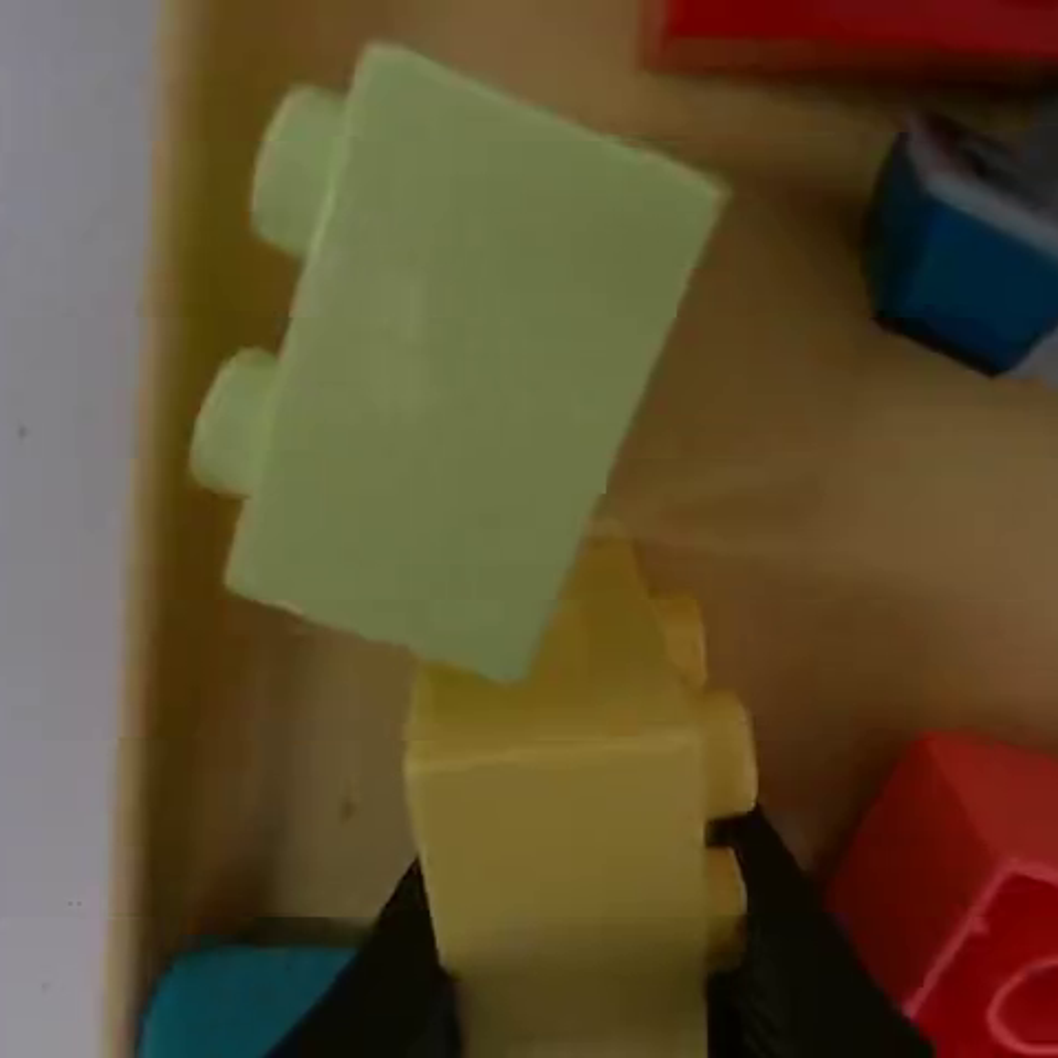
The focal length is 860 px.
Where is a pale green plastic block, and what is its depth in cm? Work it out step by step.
Location: (499, 252)
Endpoints: (310, 617), (522, 104)
Apparent size = √((522 − 310)² + (617 − 104)²) = 555 px
True size ≈ 3.2 cm
Depth = focal length × true size / apparent size = 860 × 3.2 / 555 = 5.0 cm
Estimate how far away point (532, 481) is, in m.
0.052
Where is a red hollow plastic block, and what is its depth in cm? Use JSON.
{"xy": [1034, 902], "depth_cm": 7.9}
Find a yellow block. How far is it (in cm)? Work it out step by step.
Location: (567, 787)
Endpoints: (411, 801), (755, 797)
Apparent size = √((755 − 411)² + (801 − 797)²) = 344 px
True size ≈ 2.4 cm
Depth = focal length × true size / apparent size = 860 × 2.4 / 344 = 6.0 cm
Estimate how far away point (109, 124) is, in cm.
7.3
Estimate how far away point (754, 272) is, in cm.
7.6
